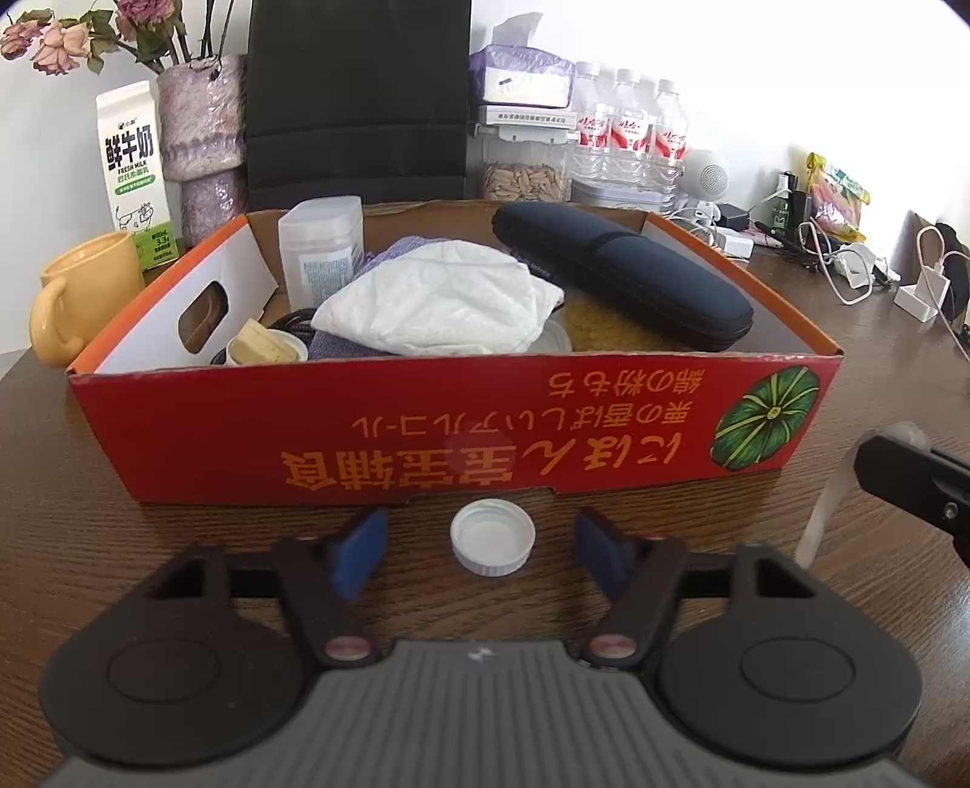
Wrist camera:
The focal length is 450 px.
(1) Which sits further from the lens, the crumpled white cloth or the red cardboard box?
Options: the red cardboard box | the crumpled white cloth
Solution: the crumpled white cloth
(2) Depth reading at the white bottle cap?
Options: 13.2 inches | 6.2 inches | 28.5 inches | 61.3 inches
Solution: 6.2 inches
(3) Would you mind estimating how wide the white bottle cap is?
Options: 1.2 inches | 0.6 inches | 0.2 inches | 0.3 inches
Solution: 1.2 inches
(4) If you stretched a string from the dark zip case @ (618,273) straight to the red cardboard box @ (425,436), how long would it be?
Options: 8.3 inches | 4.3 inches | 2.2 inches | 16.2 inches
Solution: 4.3 inches
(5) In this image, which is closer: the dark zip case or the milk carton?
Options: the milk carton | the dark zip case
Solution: the dark zip case
